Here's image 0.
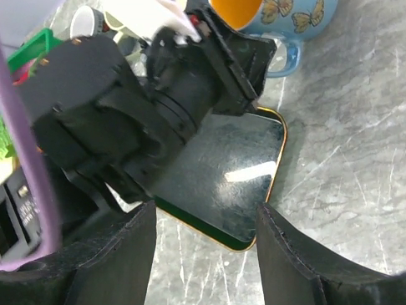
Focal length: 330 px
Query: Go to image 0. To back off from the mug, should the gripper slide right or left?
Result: left
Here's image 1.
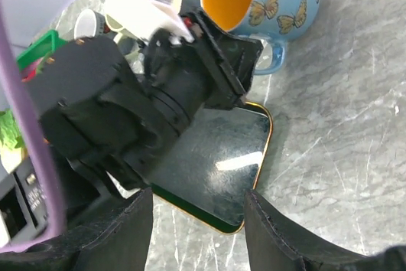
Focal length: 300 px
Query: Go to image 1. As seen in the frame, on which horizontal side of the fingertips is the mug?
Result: right
